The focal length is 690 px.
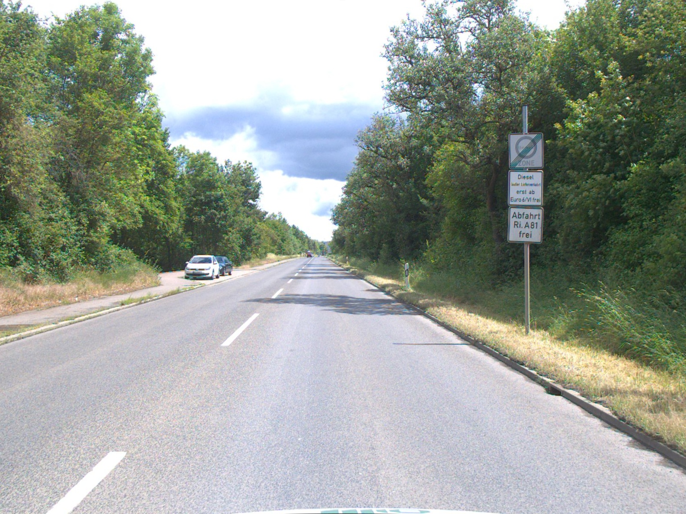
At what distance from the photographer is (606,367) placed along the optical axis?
27.9ft

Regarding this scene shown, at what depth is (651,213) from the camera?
14496mm

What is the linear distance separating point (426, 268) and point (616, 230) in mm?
21252

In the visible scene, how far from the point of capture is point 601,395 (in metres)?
7.14

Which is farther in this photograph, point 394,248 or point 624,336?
point 394,248

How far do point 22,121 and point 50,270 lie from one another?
7.16 m

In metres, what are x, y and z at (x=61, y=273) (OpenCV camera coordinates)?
(-10.49, 0.57, 25.79)

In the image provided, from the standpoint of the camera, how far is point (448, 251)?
33386mm

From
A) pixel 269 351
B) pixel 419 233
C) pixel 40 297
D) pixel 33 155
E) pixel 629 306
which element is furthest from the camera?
pixel 419 233

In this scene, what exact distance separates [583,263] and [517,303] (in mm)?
1949

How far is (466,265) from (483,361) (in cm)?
2003

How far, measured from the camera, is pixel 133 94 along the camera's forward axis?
3226 centimetres

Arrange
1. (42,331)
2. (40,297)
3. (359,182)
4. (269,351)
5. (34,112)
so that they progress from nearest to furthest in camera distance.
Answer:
(269,351)
(42,331)
(40,297)
(34,112)
(359,182)

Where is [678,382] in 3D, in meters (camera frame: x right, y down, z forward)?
(3.91, 1.39, 8.10)

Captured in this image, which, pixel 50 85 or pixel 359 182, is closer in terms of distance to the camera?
pixel 50 85

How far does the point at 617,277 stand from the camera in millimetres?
15185

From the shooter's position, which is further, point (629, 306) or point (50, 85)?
point (50, 85)

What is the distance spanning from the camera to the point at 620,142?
1582cm

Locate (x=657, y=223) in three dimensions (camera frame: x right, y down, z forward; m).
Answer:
(5.98, -0.61, 13.18)

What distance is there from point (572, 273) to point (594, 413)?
12114 millimetres

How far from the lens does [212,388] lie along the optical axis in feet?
25.5

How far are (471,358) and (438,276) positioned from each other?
19.8 meters

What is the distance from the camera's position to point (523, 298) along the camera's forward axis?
18.4 meters
